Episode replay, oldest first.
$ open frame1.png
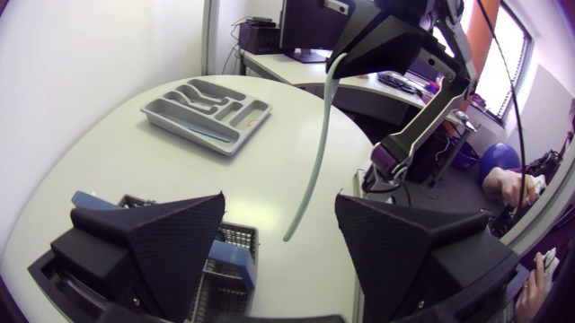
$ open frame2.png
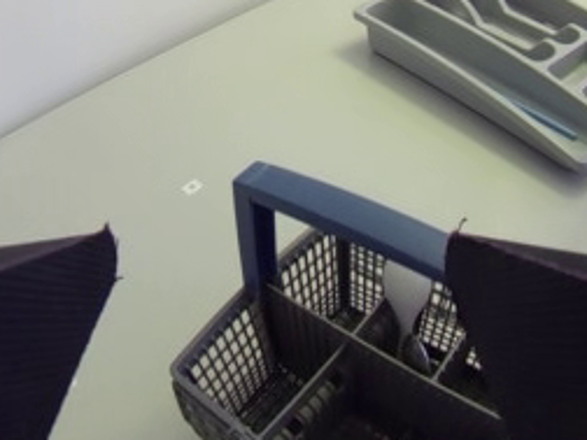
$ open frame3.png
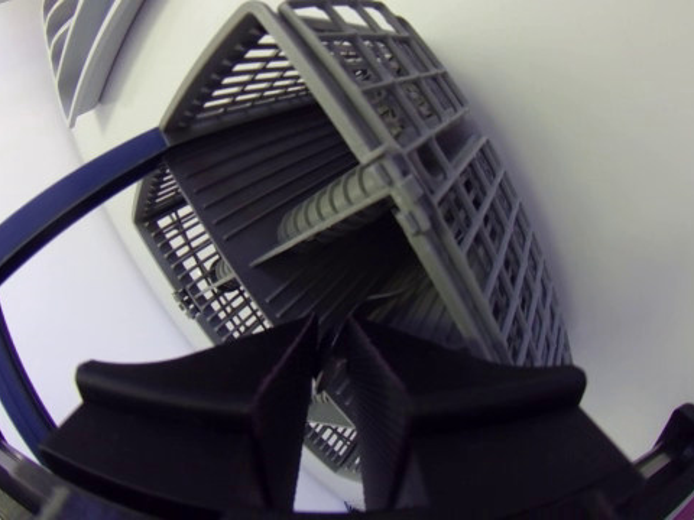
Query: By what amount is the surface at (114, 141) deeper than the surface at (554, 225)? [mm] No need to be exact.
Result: How much farther the surface at (114, 141) is than the surface at (554, 225) from the camera: 214 mm.
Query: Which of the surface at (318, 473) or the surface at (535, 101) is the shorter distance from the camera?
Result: Comparing the surface at (318, 473) with the surface at (535, 101), the nearer to the camera is the surface at (535, 101).
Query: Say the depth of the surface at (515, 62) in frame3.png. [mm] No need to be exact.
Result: The surface at (515, 62) in frame3.png has a depth from the camera of 126 mm.
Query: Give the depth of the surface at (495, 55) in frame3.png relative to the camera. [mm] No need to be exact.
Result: The camera sees the surface at (495, 55) in frame3.png at a depth of 129 mm.
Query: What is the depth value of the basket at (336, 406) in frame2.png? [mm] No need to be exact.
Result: From where the picture was taken, the basket at (336, 406) in frame2.png is about 296 mm away.
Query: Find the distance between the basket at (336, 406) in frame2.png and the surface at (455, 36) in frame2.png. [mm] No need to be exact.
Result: Taking depth into account, the basket at (336, 406) in frame2.png and the surface at (455, 36) in frame2.png are 494 mm apart.
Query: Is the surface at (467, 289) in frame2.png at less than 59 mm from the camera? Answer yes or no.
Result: no
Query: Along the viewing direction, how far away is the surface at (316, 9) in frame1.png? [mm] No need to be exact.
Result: Looking through the camera, the surface at (316, 9) in frame1.png is about 1092 mm away.
